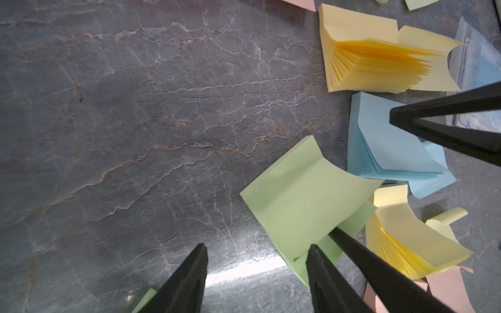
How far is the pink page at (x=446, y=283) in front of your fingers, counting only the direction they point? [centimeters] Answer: ~5.8 cm
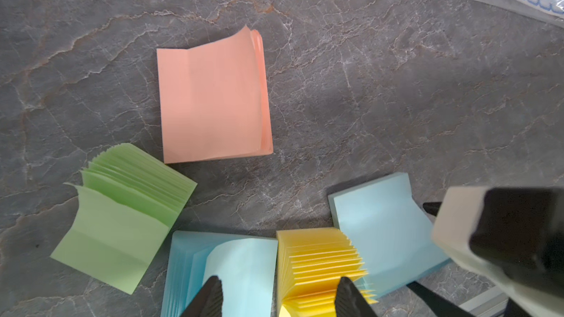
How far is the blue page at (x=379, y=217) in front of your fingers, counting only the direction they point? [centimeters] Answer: ~10.1 cm
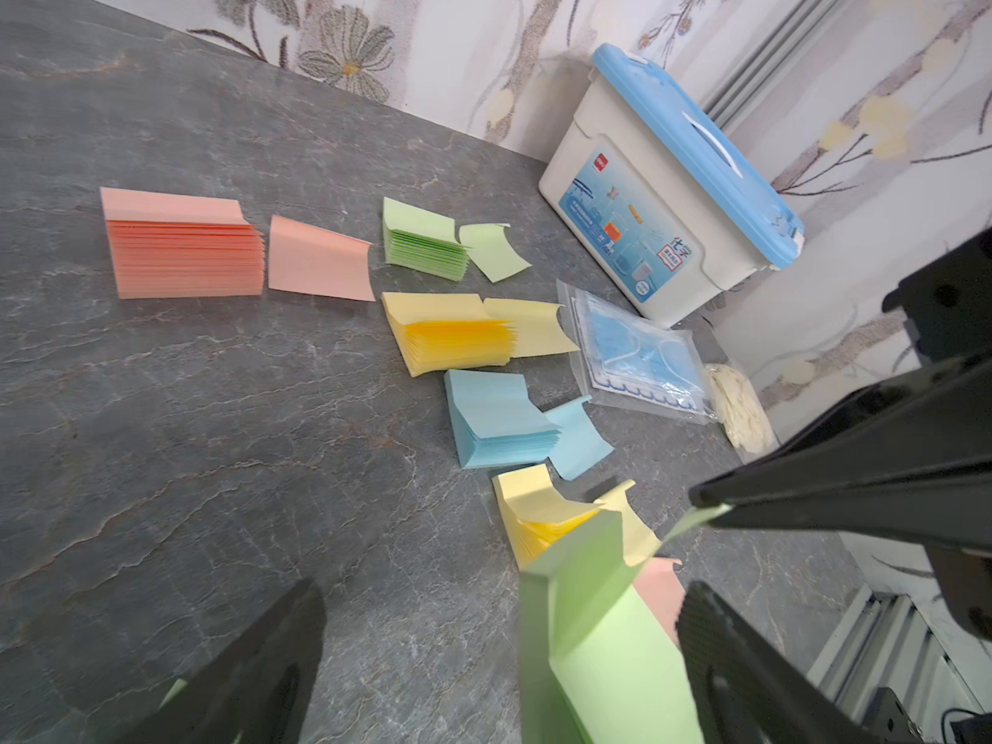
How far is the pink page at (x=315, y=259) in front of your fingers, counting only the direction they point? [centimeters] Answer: ~26.7 cm
